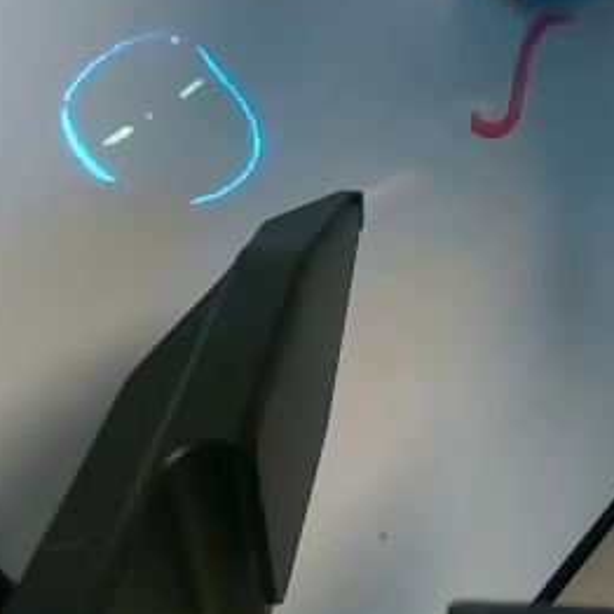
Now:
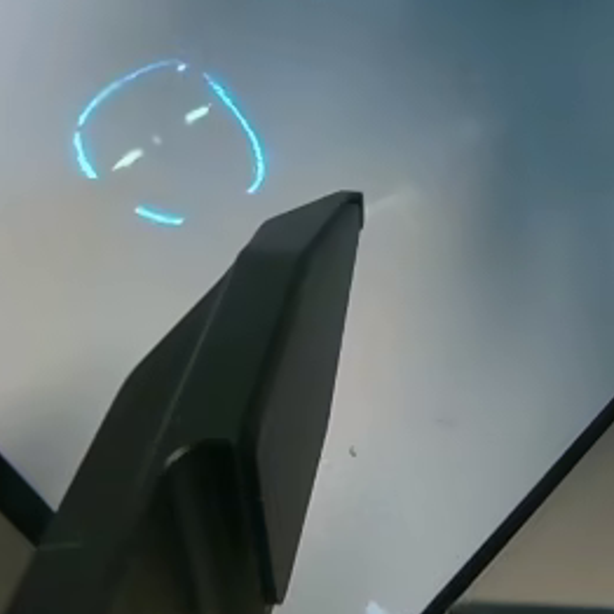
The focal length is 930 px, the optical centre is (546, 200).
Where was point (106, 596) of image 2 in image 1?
on the gripper
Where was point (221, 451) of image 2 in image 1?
on the gripper
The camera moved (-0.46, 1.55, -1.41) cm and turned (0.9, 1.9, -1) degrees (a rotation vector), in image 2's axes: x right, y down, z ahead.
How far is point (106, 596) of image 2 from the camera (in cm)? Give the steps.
Same point in image 1: it moves with the camera, so can't triangulate
Estimated depth: about 6.1 cm
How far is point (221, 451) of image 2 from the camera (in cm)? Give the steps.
Same point in image 1: it moves with the camera, so can't triangulate
Estimated depth: about 7.4 cm
